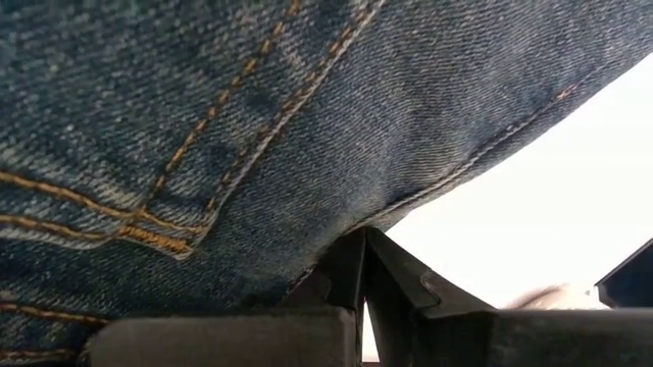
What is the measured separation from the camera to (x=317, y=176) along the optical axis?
0.079 metres

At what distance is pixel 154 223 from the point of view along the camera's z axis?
69 mm

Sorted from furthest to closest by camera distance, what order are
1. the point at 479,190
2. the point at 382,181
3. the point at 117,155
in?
the point at 479,190 > the point at 382,181 > the point at 117,155

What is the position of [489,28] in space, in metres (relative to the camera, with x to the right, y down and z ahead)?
(0.038, -0.038, 0.077)

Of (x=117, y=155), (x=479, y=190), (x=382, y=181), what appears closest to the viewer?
(x=117, y=155)

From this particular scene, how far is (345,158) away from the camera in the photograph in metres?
0.080

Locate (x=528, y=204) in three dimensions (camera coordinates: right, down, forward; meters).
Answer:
(0.089, 0.007, 0.147)

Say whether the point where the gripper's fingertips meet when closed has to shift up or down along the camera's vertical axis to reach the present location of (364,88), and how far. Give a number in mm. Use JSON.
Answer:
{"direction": "up", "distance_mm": 41}

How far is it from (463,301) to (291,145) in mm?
46

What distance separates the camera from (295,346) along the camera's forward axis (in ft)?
0.119

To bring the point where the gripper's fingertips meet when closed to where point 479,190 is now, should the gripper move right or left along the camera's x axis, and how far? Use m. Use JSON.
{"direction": "right", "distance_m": 0.048}

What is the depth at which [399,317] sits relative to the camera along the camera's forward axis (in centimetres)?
6.5

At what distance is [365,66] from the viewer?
71mm

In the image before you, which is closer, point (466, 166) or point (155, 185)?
point (155, 185)

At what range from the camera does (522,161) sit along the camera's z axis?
12.7 cm

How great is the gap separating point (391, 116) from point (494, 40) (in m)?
0.031

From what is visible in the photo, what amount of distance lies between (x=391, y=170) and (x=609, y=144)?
0.114 meters

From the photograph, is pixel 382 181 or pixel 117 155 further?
pixel 382 181

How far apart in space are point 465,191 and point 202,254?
96mm

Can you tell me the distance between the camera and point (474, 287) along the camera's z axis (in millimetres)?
183

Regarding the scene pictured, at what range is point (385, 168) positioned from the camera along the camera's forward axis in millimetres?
91

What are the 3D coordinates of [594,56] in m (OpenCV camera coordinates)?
(0.078, -0.039, 0.096)

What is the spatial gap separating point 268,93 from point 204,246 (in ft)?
0.130

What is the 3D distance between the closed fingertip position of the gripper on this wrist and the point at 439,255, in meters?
0.057

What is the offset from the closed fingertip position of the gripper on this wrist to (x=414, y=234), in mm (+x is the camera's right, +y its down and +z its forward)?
(24, 0, 23)

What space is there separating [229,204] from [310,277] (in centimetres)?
2.5
